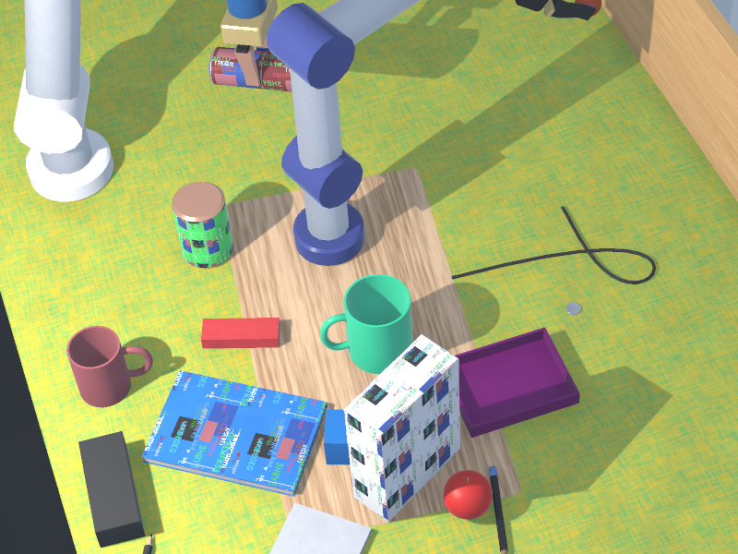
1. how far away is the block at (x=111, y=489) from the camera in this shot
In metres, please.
2.09
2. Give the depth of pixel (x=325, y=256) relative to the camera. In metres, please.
2.33
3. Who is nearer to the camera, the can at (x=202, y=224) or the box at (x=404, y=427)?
box
